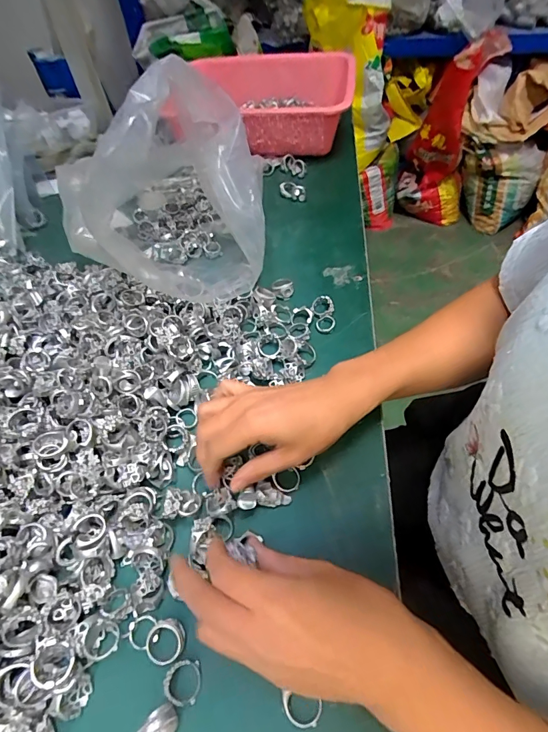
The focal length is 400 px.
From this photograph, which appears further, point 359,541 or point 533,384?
point 359,541

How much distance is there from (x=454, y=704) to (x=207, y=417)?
0.728 feet

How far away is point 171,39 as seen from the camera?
1.370m

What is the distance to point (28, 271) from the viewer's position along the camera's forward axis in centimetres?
49.7

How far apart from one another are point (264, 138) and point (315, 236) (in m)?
0.225

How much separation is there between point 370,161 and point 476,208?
0.482 metres

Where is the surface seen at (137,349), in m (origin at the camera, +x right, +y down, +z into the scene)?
(-0.135, -0.016, 0.396)

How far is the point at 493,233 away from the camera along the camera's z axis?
162.6cm

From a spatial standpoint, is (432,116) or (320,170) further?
(432,116)

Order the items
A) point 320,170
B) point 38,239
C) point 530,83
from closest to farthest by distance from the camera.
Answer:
point 38,239 → point 320,170 → point 530,83

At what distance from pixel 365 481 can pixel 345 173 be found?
487 mm

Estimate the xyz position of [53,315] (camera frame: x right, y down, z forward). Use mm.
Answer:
(-226, -51, 413)

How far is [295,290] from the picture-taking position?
46.2 cm

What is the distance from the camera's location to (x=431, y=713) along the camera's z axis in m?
0.190

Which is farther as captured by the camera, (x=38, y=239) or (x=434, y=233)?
(x=434, y=233)

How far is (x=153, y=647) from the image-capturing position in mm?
268

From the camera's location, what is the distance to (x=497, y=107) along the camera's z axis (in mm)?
1505

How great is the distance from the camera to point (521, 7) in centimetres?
143.0

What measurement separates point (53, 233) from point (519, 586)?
0.656 meters

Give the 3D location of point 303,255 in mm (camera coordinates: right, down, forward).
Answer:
(38, -141, 516)

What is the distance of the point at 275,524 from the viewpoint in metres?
0.317

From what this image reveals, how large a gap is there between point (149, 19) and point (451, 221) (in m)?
1.355

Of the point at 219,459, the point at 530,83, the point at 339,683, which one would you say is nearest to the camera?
the point at 339,683
